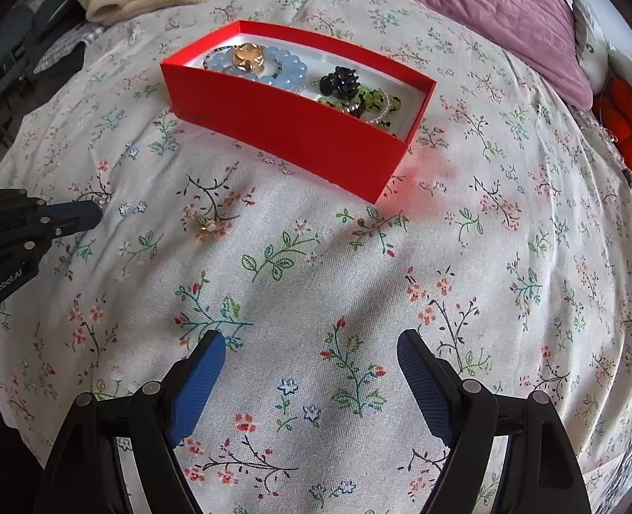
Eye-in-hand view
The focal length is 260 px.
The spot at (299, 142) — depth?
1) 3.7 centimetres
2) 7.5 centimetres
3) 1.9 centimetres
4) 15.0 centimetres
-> 4
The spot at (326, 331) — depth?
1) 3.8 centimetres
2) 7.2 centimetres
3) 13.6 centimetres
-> 3
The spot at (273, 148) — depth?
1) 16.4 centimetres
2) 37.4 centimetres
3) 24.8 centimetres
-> 1
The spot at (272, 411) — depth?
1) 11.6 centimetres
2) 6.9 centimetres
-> 1
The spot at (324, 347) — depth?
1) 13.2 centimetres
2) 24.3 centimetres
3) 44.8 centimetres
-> 1
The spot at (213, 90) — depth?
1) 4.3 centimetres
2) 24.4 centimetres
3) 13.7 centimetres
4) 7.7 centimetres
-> 3
